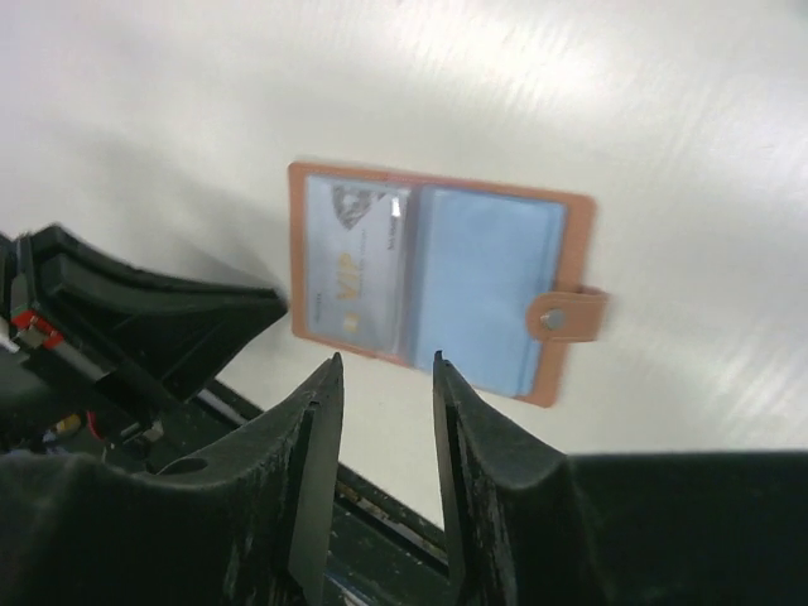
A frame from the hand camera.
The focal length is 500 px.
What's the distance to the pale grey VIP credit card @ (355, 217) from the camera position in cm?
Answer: 25.8
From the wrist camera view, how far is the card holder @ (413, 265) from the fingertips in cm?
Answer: 11.0
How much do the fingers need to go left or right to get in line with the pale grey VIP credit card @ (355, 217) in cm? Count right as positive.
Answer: -2.0
